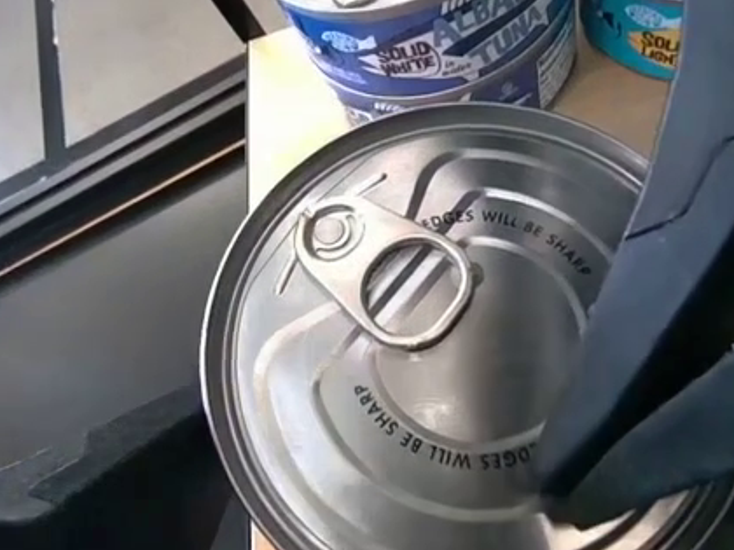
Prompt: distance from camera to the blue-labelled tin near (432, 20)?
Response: Close to 14.6 cm.

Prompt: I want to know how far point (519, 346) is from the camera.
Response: I'd say 9.2 cm.

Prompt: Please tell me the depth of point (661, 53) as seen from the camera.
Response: I'd estimate 17.2 cm.

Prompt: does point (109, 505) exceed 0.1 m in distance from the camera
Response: no

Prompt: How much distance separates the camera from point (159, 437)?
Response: Its depth is about 7.6 cm.

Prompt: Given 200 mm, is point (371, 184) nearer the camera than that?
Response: yes

